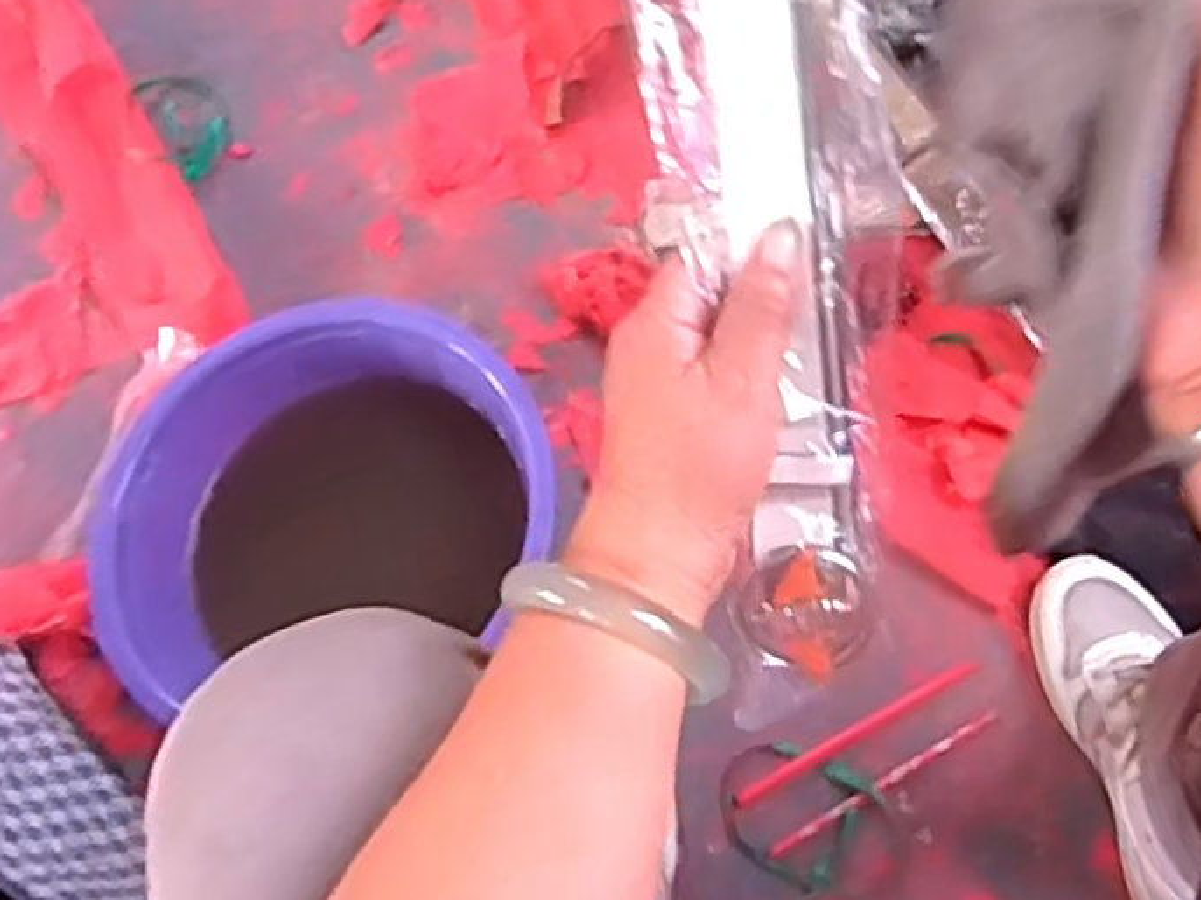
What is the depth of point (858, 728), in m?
0.79
